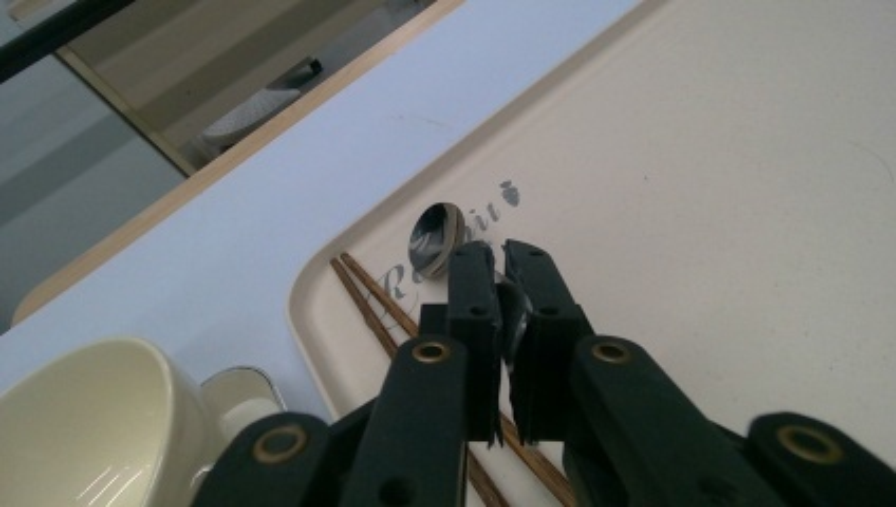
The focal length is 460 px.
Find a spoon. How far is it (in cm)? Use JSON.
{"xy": [444, 233], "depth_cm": 20.8}
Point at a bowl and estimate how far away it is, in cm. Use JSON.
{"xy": [81, 417], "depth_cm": 17.9}
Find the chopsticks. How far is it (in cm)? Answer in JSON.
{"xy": [396, 313], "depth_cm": 20.5}
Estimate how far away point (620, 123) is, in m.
0.239
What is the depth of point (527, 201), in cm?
22.8
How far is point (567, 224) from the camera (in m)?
0.209
